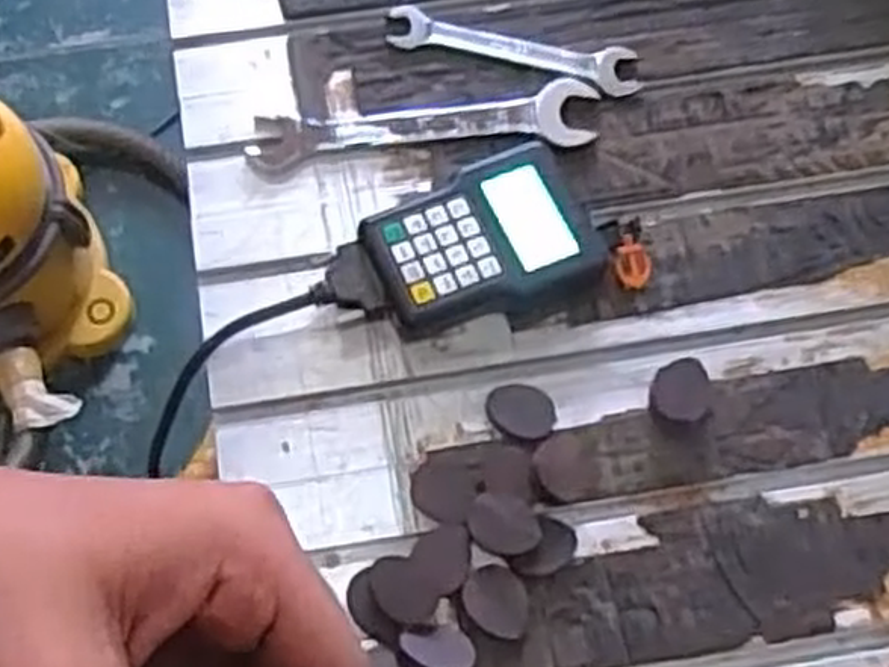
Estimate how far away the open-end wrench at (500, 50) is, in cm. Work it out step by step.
Edge pixels: (385, 35), (642, 84)
True size across the line of sight ≈ 19.9 cm
Apparent size = √((642 − 385)² + (84 − 35)²) = 262 px
Focal length ≈ 1110 px
Distance from the camera = focal length × true size / apparent size = 1110 × 19.9 / 262 = 84.3 cm
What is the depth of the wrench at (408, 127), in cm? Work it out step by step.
Edge pixels: (255, 132), (599, 99)
True size across the line of sight ≈ 25.3 cm
Apparent size = √((599 − 255)² + (132 − 99)²) = 346 px
Distance from the camera = focal length × true size / apparent size = 1110 × 25.3 / 346 = 81.2 cm
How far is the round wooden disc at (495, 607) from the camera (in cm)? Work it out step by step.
Edge pixels: (494, 563), (495, 639)
True size across the line of sight ≈ 4.5 cm
Apparent size = √((495 − 494)² + (639 − 563)²) = 76 px
Distance from the camera = focal length × true size / apparent size = 1110 × 4.5 / 76 = 65.7 cm
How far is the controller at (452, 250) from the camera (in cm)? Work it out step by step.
Edge pixels: (336, 302), (567, 187)
True size across the line of sight ≈ 17.5 cm
Apparent size = √((567 − 336)² + (302 − 187)²) = 258 px
Distance from the camera = focal length × true size / apparent size = 1110 × 17.5 / 258 = 75.3 cm
